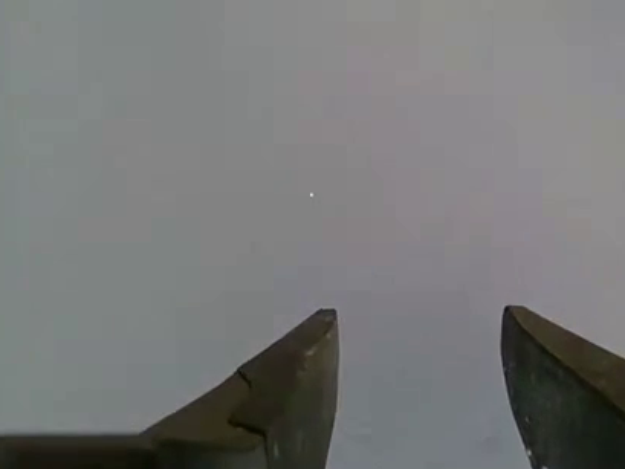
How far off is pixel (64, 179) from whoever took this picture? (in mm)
204 mm.
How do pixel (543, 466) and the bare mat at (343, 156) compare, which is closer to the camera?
Pixel (543, 466).
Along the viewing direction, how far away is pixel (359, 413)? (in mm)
159 mm.
